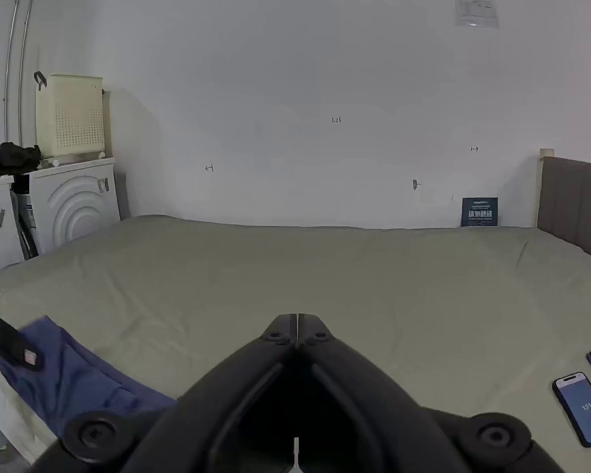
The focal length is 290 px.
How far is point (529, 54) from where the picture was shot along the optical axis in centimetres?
83.1

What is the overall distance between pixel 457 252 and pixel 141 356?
926 millimetres

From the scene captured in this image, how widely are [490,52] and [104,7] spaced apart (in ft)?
7.461

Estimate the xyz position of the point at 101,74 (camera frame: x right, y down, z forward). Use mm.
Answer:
(-1261, -976, 1374)

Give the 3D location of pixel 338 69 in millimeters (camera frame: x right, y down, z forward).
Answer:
(184, -704, 1083)

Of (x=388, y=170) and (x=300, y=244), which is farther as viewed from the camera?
(x=388, y=170)

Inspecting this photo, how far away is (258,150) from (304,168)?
0.235m

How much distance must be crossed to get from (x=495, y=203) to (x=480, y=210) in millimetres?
82

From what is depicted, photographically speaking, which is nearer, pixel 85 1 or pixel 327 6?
pixel 327 6

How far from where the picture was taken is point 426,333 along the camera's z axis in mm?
523

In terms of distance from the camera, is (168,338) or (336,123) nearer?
(168,338)

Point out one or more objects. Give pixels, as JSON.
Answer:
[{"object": "shirt", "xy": [76, 376]}]

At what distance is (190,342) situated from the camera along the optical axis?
21.11 inches

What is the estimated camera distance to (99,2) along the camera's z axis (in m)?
1.202

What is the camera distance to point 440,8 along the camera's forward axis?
876mm

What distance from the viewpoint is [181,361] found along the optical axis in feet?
1.585

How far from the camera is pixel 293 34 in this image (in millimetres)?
1068

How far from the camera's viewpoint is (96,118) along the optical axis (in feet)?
4.373
